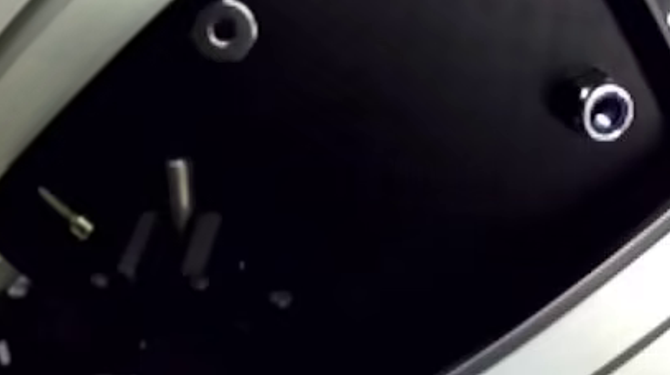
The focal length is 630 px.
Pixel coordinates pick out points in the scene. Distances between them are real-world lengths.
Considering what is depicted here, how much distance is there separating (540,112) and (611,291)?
0.292ft

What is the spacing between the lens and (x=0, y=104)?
6.82 inches

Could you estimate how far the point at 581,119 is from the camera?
0.584 feet

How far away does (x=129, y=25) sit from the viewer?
16.8cm

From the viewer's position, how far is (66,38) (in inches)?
6.58

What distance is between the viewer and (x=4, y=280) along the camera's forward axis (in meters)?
0.20

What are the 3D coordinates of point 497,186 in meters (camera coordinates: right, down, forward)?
(0.052, 0.000, 0.198)

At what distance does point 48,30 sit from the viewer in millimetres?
165

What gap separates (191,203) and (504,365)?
0.473ft

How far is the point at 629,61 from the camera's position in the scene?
18.3 cm

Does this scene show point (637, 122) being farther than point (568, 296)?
No

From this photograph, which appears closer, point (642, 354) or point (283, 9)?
point (283, 9)

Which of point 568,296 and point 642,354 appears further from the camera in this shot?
point 642,354

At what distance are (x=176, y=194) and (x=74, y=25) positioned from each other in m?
0.06

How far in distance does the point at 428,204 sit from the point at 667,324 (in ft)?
0.46

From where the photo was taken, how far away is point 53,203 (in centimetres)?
18.0

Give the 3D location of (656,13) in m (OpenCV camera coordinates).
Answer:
(0.093, -0.049, 0.161)

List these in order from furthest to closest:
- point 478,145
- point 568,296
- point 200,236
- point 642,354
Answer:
point 642,354 > point 568,296 > point 478,145 > point 200,236

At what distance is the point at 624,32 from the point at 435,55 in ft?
0.20

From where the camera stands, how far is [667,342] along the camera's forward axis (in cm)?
24.8

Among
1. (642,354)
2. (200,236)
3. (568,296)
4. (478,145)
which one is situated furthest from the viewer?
(642,354)

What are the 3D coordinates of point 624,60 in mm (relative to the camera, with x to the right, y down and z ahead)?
(92, -40, 183)

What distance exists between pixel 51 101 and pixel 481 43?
0.13 meters
